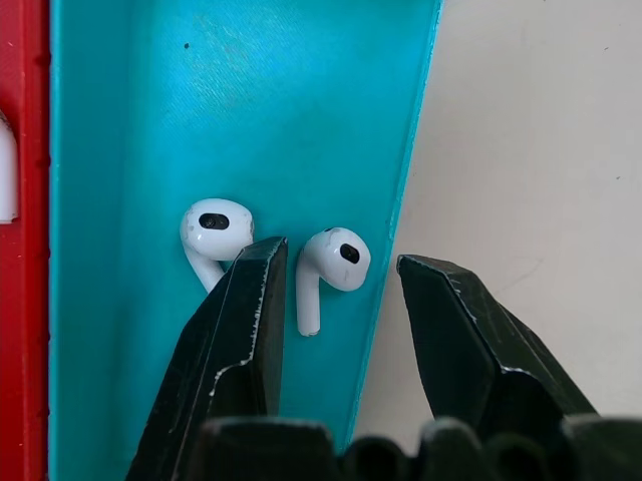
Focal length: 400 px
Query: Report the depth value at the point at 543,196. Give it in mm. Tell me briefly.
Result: 111 millimeters, roughly.
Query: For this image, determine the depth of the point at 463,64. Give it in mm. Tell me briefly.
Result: Maybe 101 millimeters.
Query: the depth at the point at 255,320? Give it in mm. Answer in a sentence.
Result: The depth is 63 millimeters.
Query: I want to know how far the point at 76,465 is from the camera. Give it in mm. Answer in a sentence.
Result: I'd say 89 millimeters.
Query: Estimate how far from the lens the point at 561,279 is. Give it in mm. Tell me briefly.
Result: Approximately 116 millimeters.
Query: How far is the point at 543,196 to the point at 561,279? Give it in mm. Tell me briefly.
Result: Just about 26 millimeters.
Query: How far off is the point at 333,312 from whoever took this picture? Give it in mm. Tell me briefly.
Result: Close to 107 millimeters.
